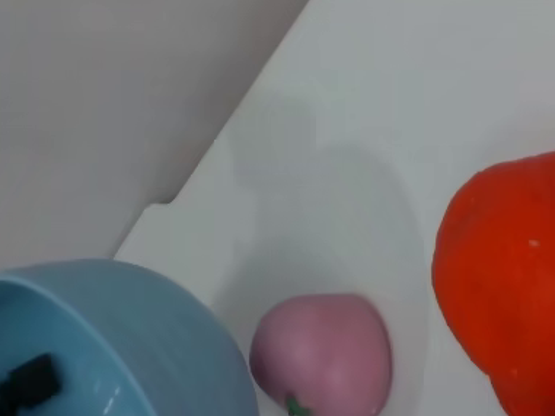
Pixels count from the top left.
dist pixel <328, 236> to the pink ball @ <321, 360>?
Answer:
8.6 cm
depth from camera for the pink ball @ <321, 360>
Answer:
36.2 cm
how far away is pixel <455, 415> from the camera in this shot
Answer:
33.5 cm
